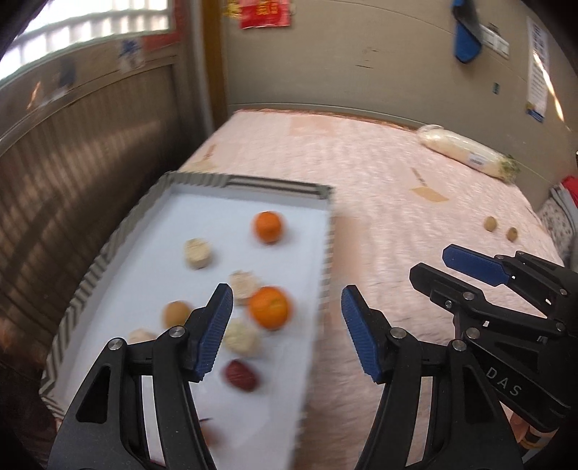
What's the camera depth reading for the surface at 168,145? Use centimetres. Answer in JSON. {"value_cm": 49.0}
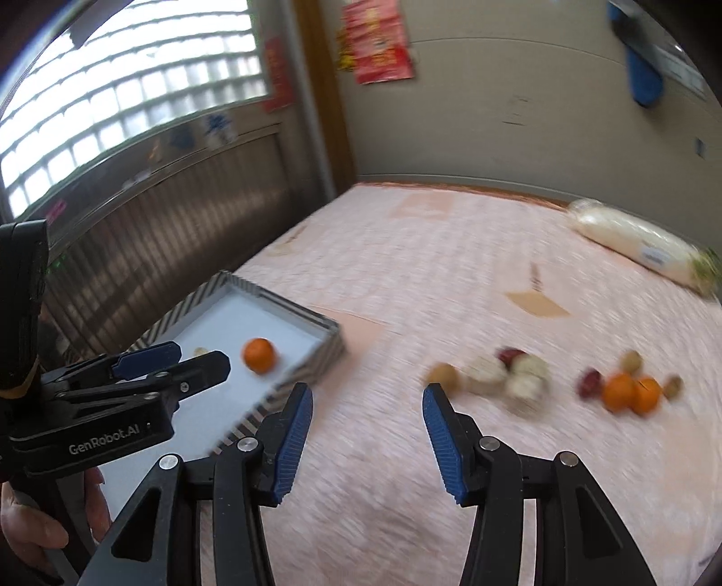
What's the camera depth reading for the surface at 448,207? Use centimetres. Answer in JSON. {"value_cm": 46.2}
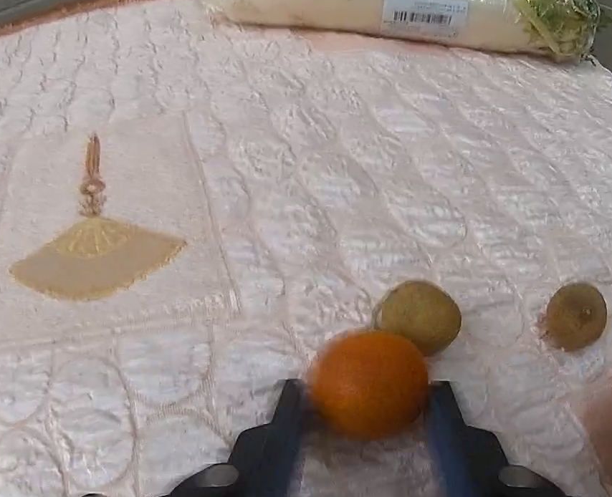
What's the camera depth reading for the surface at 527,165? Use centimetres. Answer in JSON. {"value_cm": 21.1}
